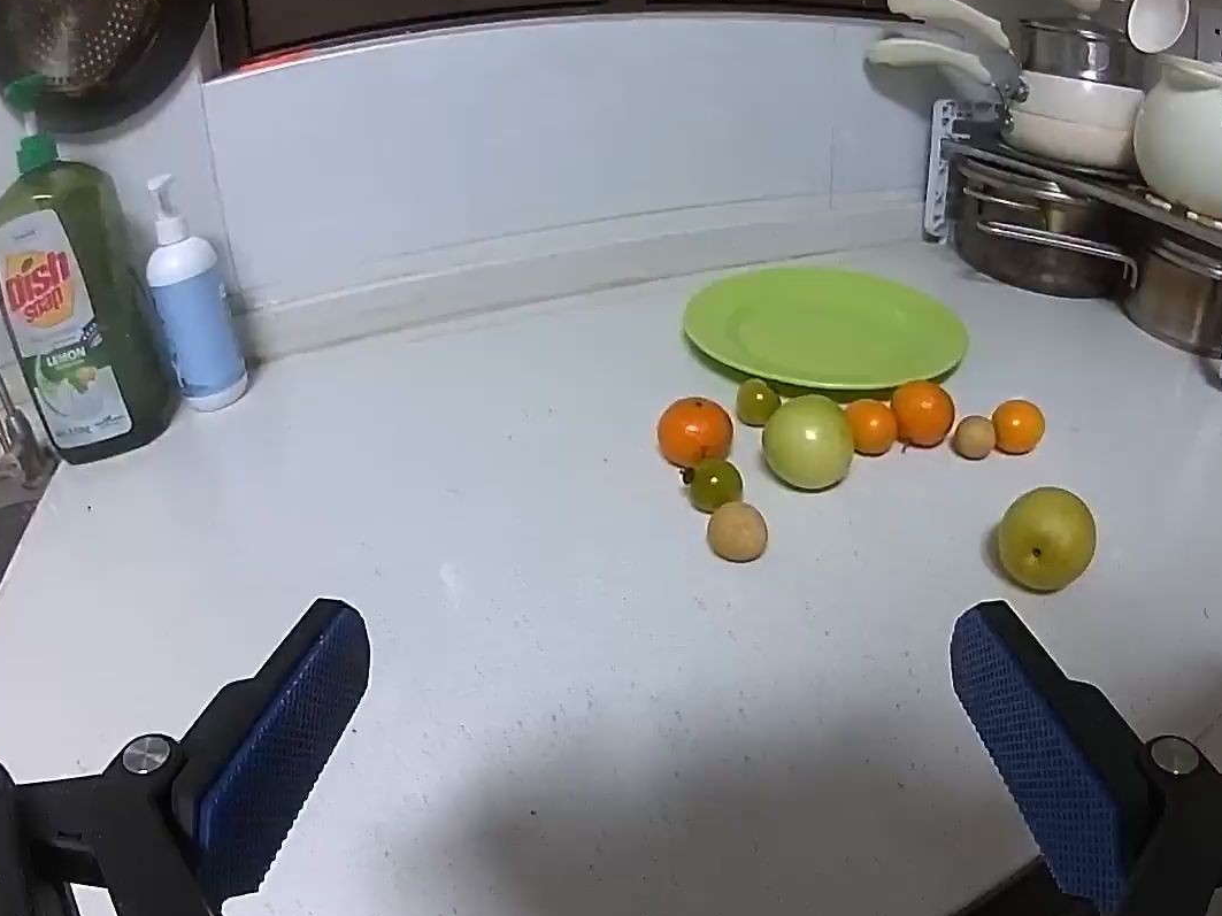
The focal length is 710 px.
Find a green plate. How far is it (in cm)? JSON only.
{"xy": [798, 326], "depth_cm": 55.2}
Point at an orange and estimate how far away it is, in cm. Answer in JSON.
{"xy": [927, 409], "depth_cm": 39.2}
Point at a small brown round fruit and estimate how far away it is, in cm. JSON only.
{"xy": [735, 535], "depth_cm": 32.3}
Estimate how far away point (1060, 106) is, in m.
0.55
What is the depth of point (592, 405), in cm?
46.4
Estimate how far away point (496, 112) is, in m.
0.55
